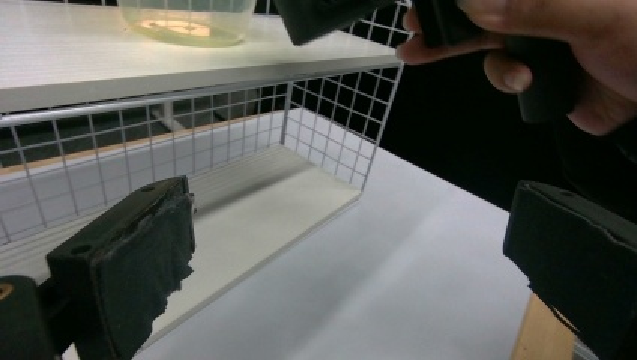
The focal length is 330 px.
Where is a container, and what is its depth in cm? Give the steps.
Location: (191, 23)
Endpoints: (128, 23), (248, 23)
Size in the image = 248 - 128 = 120 px
True size: about 7.4 cm
Distance from the camera = focal length * true size / size in the image = 330 * 7.4 / 120 = 20.4 cm
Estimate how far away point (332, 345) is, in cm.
26.6
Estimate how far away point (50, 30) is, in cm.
17.7
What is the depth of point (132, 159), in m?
0.410
